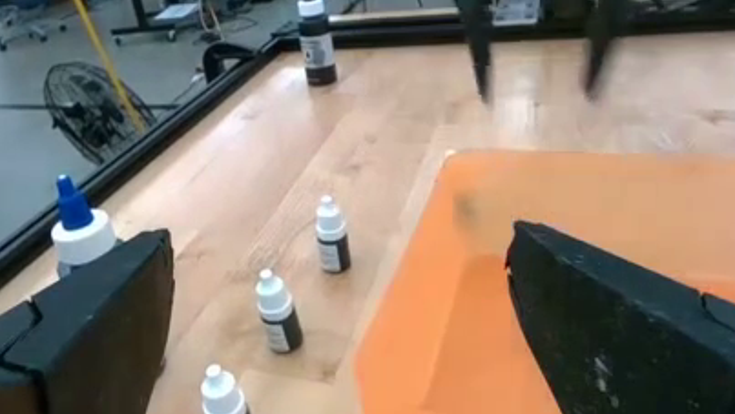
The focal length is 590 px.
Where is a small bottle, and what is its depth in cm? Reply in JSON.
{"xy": [274, 301], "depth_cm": 29.9}
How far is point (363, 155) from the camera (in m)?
0.500
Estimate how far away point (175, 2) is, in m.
4.876
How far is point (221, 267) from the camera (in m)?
0.390
